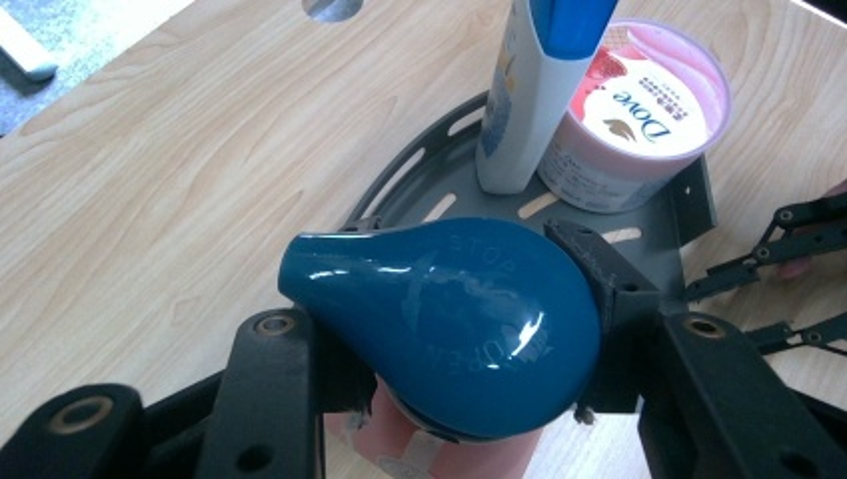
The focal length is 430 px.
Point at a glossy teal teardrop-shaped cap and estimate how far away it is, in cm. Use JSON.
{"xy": [448, 324], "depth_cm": 7.3}
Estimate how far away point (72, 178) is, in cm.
29.0
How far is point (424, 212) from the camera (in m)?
0.28
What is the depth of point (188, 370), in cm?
24.8
